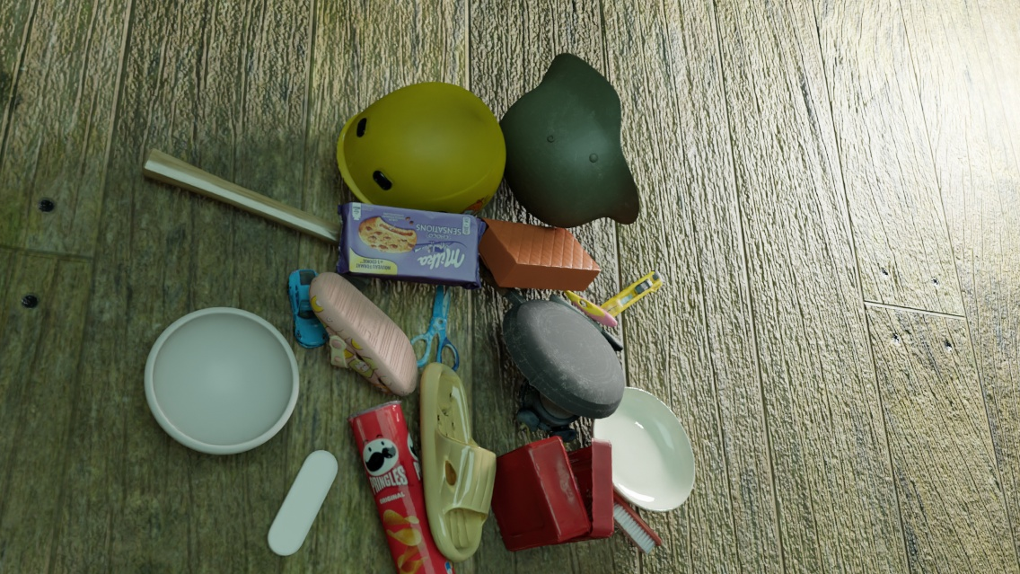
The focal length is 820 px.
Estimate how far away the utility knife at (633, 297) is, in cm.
127.1
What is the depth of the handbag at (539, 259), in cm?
117.3
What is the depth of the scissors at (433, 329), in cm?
114.5
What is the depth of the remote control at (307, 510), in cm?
100.5
